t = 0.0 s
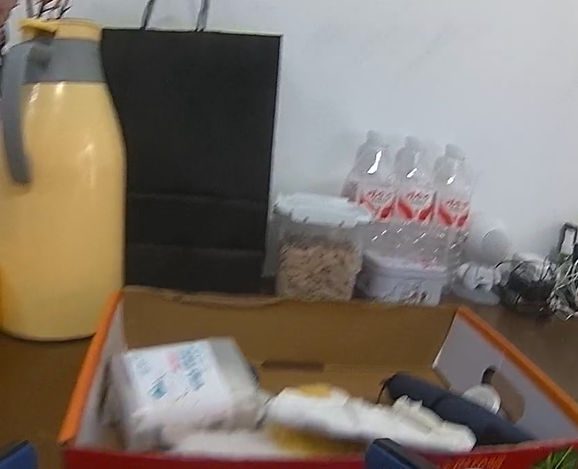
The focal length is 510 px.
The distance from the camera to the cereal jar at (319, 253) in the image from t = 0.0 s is 63.1 cm.
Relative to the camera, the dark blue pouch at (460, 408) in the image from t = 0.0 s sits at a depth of 32.5 cm.
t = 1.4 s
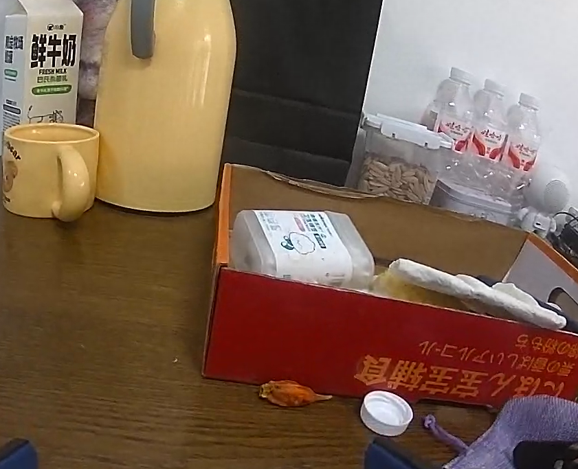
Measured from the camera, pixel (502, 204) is 69.0 cm away.
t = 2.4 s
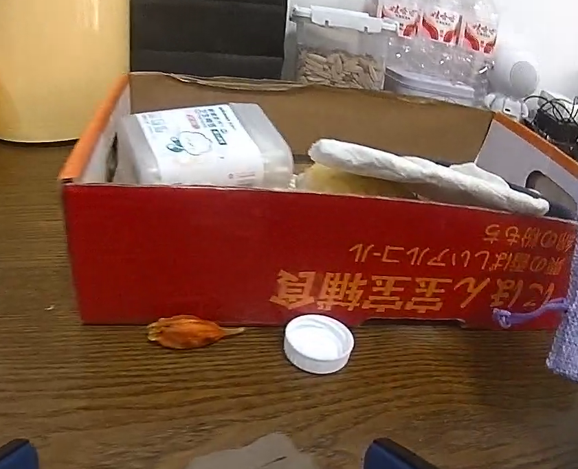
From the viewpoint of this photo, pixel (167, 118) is 27.8 cm away.
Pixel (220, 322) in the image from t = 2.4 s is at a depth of 22.9 cm.
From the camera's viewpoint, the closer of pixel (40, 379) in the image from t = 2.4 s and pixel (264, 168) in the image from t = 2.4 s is pixel (40, 379) in the image from t = 2.4 s.
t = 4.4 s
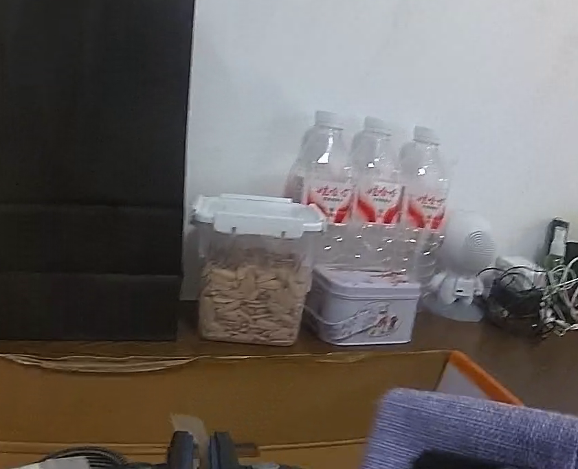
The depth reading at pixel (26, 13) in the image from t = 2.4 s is 36.8 cm.
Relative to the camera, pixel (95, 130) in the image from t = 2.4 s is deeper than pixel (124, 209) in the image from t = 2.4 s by 5.4 cm.
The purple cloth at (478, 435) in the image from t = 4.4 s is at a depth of 17.5 cm.
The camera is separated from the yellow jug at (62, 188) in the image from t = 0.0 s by 43.6 cm.
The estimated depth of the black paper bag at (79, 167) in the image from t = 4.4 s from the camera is 42.1 cm.
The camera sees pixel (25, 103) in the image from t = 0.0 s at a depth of 42.0 cm.
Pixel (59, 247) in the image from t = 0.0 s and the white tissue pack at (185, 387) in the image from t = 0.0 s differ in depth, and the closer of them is the white tissue pack at (185, 387) in the image from t = 0.0 s.
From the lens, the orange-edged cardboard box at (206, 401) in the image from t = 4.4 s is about 29.8 cm away.
